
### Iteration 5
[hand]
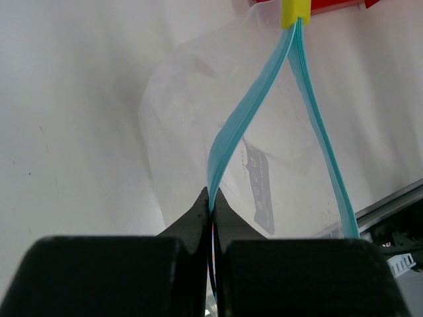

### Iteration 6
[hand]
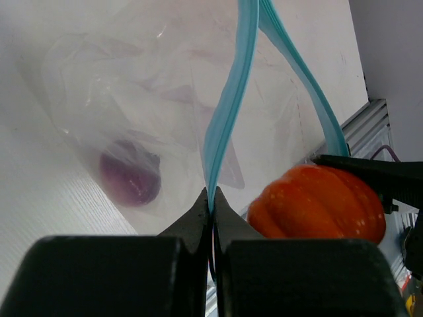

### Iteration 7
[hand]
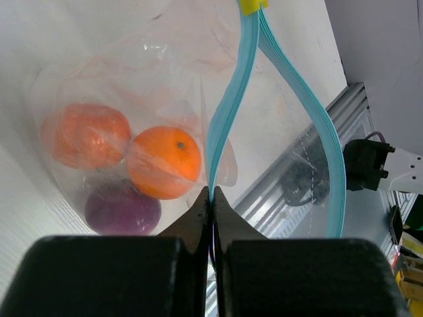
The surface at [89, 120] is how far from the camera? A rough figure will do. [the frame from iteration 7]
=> The distance from the camera to the surface at [89, 120] is 27 cm.

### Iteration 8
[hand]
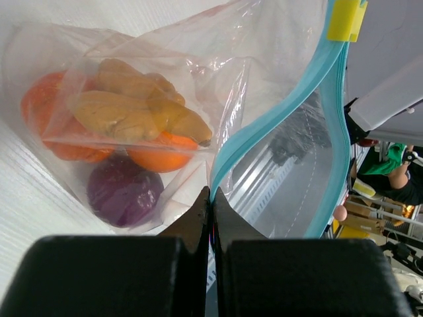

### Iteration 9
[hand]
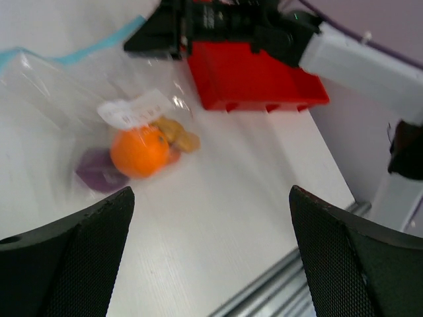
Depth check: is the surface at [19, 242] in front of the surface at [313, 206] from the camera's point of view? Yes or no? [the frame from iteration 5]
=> yes
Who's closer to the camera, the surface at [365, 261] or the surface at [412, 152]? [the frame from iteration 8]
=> Comparing the surface at [365, 261] and the surface at [412, 152], the smaller distance from the camera belongs to the surface at [365, 261].
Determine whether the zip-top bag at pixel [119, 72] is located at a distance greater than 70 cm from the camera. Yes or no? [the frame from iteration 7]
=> no
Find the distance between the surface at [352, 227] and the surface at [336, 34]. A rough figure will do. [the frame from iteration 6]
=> A straight line from the surface at [352, 227] to the surface at [336, 34] would be 57 cm long.
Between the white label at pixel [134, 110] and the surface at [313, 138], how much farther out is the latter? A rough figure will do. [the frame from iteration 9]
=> From the camera, the surface at [313, 138] is more distant than the white label at pixel [134, 110] by 46 cm.
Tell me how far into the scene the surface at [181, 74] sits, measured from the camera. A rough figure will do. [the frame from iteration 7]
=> Measured from the camera, the surface at [181, 74] is 37 cm away.
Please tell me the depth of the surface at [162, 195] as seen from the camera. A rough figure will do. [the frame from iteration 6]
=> From the look of it, the surface at [162, 195] is 37 cm from the camera.
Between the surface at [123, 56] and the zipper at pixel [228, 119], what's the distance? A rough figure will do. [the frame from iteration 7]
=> Measured in 3D, the distance from the surface at [123, 56] to the zipper at pixel [228, 119] is 25 cm.
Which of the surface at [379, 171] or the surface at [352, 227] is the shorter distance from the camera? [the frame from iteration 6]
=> In the depth comparison of the surface at [379, 171] and the surface at [352, 227], the closer one is the surface at [352, 227].
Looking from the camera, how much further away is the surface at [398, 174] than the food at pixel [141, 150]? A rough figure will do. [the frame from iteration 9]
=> Seen from the camera, the surface at [398, 174] lies further off than the food at pixel [141, 150] by about 9 cm.
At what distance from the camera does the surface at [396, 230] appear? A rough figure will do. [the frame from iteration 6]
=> Relative to the camera, the surface at [396, 230] sits at a depth of 80 cm.
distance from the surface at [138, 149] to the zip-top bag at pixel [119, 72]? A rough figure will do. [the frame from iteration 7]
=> The straight-line distance between the surface at [138, 149] and the zip-top bag at pixel [119, 72] is 11 cm.
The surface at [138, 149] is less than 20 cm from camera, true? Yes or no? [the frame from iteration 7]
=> no
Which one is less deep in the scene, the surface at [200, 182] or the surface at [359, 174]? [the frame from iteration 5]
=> Of the two, the surface at [200, 182] and the surface at [359, 174], the one nearest the camera is the surface at [200, 182].
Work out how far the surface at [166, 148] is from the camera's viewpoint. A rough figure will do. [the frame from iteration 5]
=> The camera sees the surface at [166, 148] at a depth of 39 cm.
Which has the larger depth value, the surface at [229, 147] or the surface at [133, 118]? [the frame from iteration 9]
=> In terms of distance to the camera, between the surface at [229, 147] and the surface at [133, 118] the larger belongs to the surface at [229, 147].
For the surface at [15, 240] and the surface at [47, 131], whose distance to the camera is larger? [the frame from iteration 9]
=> Of the surface at [15, 240] and the surface at [47, 131], the more distant from the viewpoint is the surface at [47, 131].
